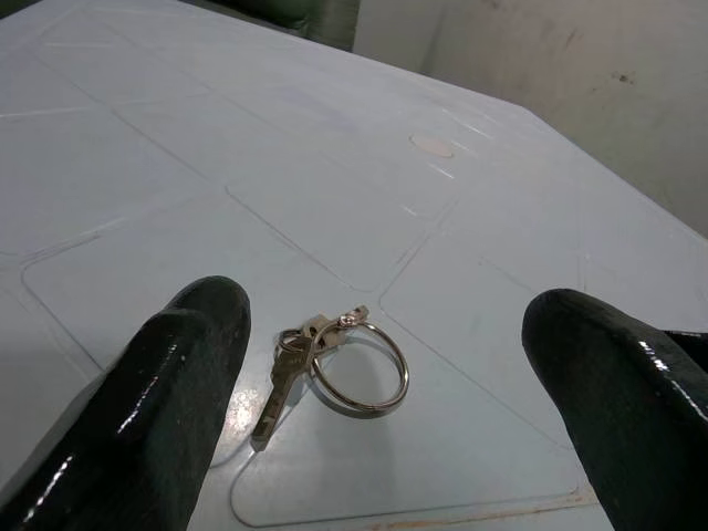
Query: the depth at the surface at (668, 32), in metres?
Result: 0.894
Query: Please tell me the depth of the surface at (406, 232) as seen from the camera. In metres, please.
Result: 0.281
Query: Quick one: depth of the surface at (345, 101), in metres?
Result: 0.499
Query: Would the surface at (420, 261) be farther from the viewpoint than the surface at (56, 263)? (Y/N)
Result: Y
